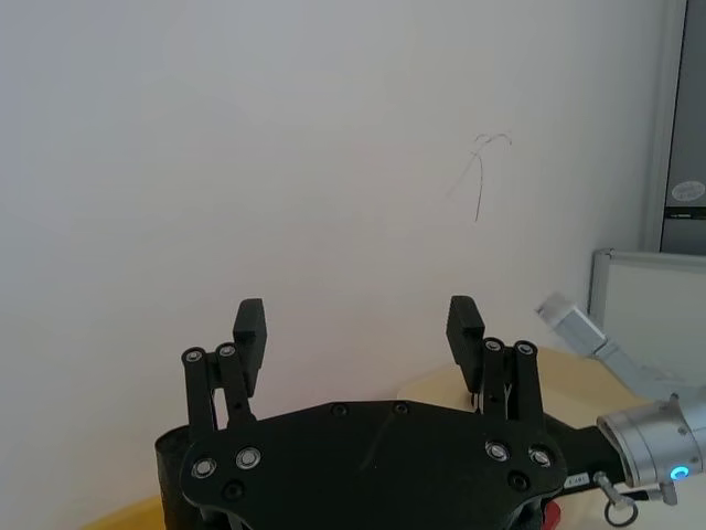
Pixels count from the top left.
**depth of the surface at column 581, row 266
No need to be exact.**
approximately 1.01 m

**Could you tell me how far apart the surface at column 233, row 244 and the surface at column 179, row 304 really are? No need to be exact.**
approximately 0.08 m

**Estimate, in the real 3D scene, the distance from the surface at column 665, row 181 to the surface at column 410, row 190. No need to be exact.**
approximately 0.94 m

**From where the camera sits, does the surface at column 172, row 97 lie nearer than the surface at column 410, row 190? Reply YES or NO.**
YES

